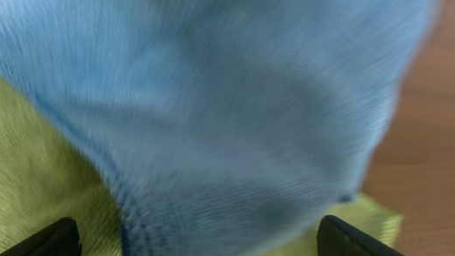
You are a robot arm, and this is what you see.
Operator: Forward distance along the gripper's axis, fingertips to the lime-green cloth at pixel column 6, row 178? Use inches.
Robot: 0.5 in.
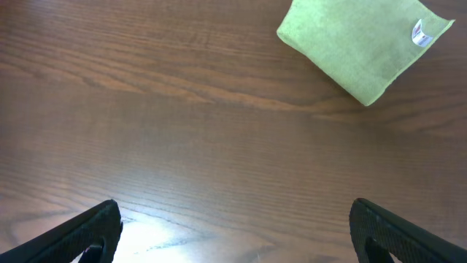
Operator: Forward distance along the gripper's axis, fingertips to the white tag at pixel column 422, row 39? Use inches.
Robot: 11.5 in.
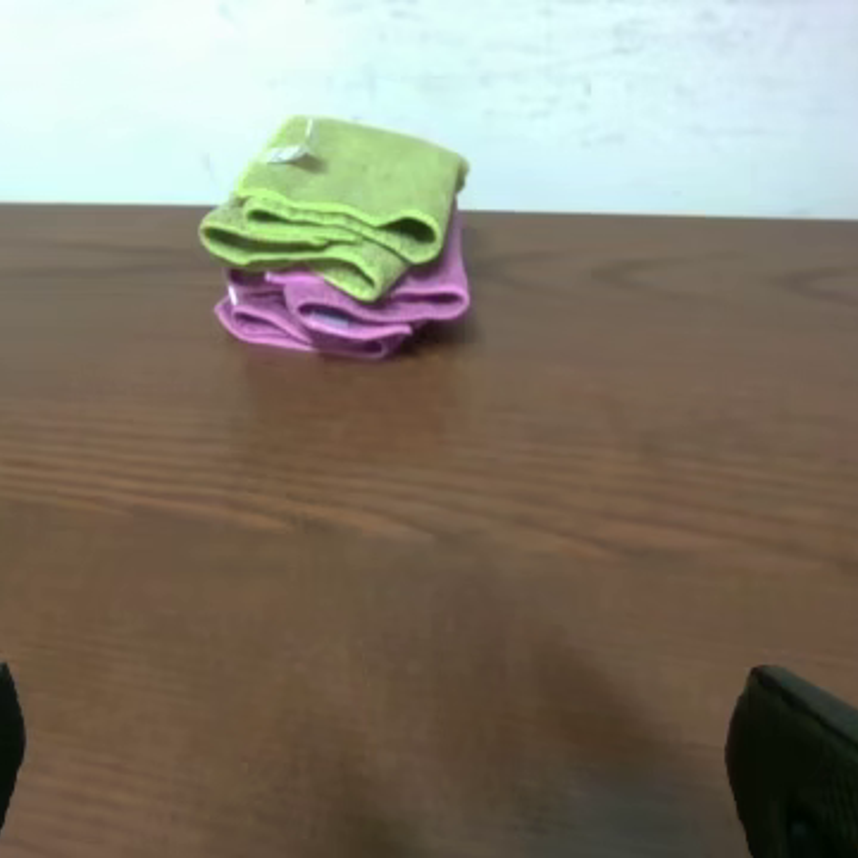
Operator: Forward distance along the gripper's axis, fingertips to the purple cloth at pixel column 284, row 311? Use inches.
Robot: 13.5 in.
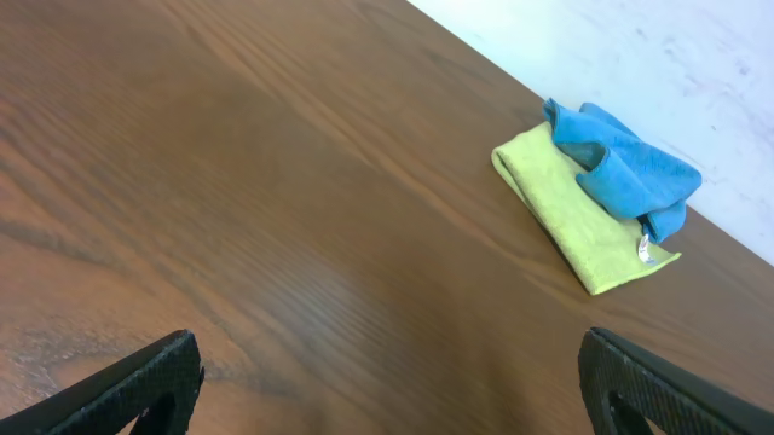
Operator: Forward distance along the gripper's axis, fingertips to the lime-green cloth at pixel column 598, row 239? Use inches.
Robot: 10.6 in.
